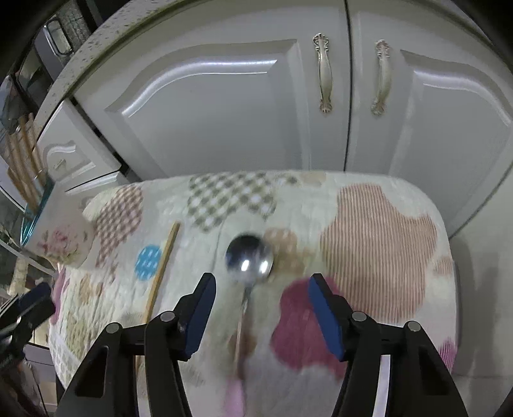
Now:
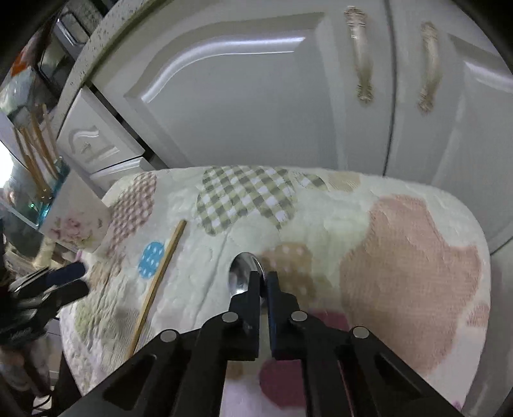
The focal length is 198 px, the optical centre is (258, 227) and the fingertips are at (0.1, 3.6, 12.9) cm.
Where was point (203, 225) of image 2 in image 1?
[197, 224]
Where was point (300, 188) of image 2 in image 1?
[278, 186]
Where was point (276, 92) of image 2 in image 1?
[250, 106]
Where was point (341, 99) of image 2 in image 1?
[306, 111]
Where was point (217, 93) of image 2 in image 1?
[196, 108]
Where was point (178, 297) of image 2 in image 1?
[182, 289]
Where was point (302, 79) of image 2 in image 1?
[273, 95]
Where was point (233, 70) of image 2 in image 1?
[213, 88]
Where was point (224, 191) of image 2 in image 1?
[212, 193]
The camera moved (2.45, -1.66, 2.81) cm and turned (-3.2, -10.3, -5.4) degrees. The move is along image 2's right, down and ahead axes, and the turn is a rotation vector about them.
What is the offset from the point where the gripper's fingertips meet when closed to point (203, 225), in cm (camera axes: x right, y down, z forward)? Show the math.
Same point in image 1: (197, 224)
Lens distortion: small
Without the rotation = (197, 224) rotated by (3.2, 10.3, 5.4) degrees = (235, 209)
Parallax in x = 235 - 203 = 32 px
Pixels from centre = 235 - 258 = -23 px
Depth = (focal length × move right - pixels from centre × move ahead) / parallax = (198 × 2.45 - (-23) × 2.81) / 32 = (485.1 - (-64.63)) / 32 = 549.73 / 32 = 17.2 cm
Right of the camera = (x - centre x) × depth / focal length = (203 - 258) × 17.2 / 198 = -4.8 cm
Down from the camera = (y - centre y) × depth / focal length = (225 - 227) × 17.2 / 198 = -0.2 cm
Offset = (right, down, depth) - fingertips = (-4.8, -0.2, 17.2) - (0.1, 3.6, 12.9) = (-4.9, -3.8, 4.3) cm
Is that point where the fingertips would close? no
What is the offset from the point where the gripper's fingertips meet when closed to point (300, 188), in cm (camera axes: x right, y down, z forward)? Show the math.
Same point in image 1: (278, 186)
Lens distortion: small
Without the rotation = (278, 186) rotated by (3.2, 10.3, 5.4) degrees = (320, 176)
Parallax in x = 320 - 300 = 20 px
Pixels from centre = 320 - 258 = 62 px
Depth = (focal length × move right - pixels from centre × move ahead) / parallax = (198 × 2.45 - 62 × 2.81) / 20 = (485.1 - 174.22) / 20 = 310.88 / 20 = 15.5 cm
Right of the camera ≈ 3.4 cm
Down from the camera ≈ -3.2 cm
Offset = (right, down, depth) - fingertips = (3.4, -3.2, 15.5) - (0.1, 3.6, 12.9) = (3.3, -6.8, 2.6) cm
Is that point where the fingertips would close? no
